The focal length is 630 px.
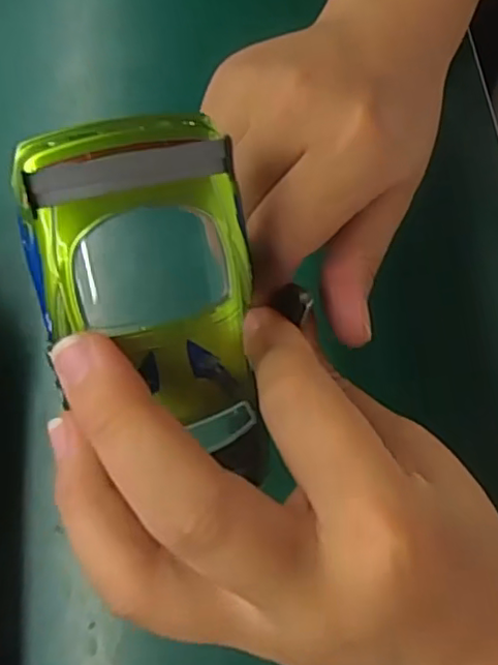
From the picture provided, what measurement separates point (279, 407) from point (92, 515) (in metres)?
0.05

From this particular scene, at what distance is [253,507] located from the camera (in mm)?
144

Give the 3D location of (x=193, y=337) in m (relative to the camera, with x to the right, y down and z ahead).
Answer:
(-0.013, 0.000, 0.157)

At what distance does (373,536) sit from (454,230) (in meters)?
0.22

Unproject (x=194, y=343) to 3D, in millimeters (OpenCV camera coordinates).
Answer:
(-12, 2, 158)

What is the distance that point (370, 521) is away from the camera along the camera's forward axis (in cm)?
14.6

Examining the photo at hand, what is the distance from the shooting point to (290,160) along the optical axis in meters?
0.17

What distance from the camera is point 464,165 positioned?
0.31 metres

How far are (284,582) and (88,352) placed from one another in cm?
6.5

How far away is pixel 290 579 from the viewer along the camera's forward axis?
0.482 feet

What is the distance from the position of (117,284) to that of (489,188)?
231mm

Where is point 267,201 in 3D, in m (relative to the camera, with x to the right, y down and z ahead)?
(0.005, -0.037, 0.174)

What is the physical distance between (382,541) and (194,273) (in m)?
0.08

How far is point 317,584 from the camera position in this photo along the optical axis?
0.488ft

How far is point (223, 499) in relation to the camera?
13.9 cm

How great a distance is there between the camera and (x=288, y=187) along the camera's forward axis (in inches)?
6.78

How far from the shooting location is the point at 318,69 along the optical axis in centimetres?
17.1
